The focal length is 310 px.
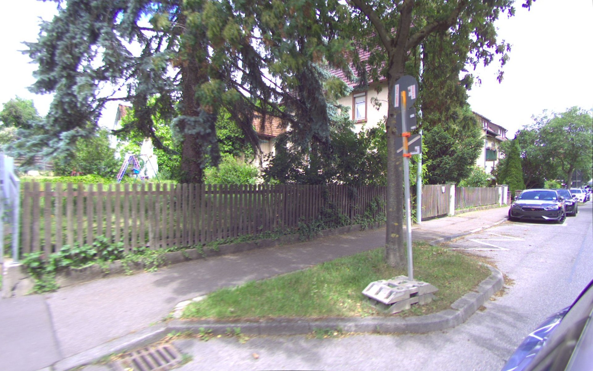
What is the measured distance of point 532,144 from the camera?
88.5ft

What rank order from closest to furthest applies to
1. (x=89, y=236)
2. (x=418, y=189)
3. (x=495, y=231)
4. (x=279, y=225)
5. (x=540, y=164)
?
(x=89, y=236), (x=279, y=225), (x=495, y=231), (x=418, y=189), (x=540, y=164)

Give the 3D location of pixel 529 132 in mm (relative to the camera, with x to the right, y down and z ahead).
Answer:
(21961, -4382, 28463)

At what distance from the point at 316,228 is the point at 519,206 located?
11.3 metres

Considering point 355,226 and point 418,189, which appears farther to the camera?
point 418,189

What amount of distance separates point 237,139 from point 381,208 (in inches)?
198

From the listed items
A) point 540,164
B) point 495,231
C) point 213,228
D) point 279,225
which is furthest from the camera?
point 540,164

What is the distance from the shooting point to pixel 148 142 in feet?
31.1

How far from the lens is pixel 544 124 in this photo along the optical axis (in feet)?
86.9

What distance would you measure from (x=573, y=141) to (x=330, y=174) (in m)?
27.0

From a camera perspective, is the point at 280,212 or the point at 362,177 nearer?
the point at 280,212

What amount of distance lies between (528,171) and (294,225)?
3379 cm

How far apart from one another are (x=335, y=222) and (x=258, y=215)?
8.51 ft

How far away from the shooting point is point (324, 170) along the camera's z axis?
8195 mm

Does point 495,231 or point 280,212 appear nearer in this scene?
point 280,212

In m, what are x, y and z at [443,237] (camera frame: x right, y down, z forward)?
(4.04, 1.43, 8.20)

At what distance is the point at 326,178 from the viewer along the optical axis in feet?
26.4

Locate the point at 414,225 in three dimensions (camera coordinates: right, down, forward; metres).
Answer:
(4.09, 1.42, 10.32)

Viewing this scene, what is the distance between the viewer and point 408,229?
9.27 meters

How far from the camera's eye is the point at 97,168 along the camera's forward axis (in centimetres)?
2035

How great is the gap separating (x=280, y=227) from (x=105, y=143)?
740 inches

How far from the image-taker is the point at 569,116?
83.4ft

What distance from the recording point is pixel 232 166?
17736 millimetres
